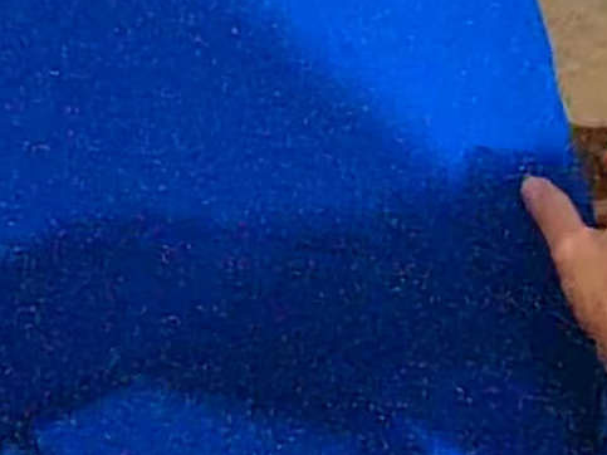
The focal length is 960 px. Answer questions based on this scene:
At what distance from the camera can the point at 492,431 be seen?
61.9cm

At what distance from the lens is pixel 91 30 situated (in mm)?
664

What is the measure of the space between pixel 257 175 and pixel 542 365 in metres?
0.229

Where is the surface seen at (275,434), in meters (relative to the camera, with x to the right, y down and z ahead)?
(-0.019, 0.140, 0.644)

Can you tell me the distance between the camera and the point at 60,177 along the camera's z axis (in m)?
0.647

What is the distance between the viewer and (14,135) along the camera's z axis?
64.4 centimetres

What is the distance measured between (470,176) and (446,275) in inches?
2.70

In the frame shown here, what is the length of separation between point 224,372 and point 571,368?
8.90 inches

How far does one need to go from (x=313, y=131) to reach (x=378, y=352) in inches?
6.28

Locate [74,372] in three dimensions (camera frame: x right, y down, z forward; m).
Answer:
(-0.151, 0.096, 0.622)

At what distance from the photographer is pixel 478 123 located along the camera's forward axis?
649mm

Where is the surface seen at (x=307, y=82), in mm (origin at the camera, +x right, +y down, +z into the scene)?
(2, -102, 673)

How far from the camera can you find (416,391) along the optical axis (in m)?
0.639

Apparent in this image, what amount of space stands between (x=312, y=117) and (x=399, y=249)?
0.110 metres

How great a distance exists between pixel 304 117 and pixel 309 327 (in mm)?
146

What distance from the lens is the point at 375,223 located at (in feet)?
2.167

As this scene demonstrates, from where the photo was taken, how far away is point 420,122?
659mm

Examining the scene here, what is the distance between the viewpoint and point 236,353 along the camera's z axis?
652 millimetres
